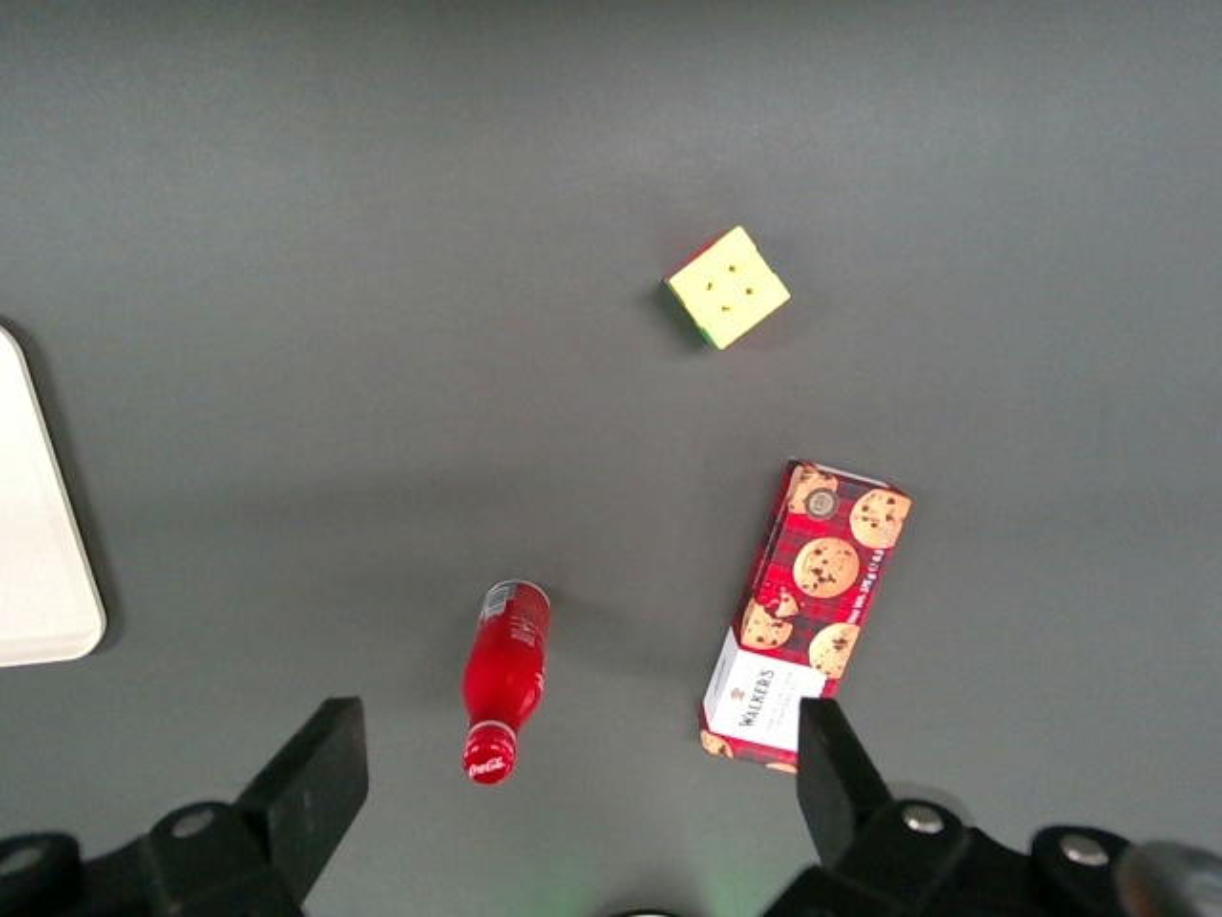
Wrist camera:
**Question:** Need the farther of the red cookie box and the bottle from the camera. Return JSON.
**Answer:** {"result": "red cookie box"}

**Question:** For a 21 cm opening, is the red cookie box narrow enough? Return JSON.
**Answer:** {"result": true}

